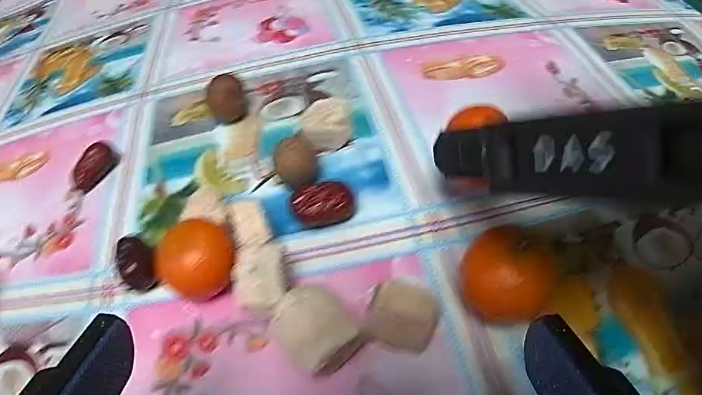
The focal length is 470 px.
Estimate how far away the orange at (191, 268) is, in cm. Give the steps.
Actual size ~ 3.1 cm
Edges: (186, 297), (202, 218)
Apparent size = sqrt((202 - 186)**2 + (297 - 218)**2) = 81 px
Depth = focal length * actual size / apparent size = 470 * 3.1 / 81 = 18.0 cm
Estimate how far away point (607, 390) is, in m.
0.072
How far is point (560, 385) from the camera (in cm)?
8.7
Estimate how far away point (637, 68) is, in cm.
26.0
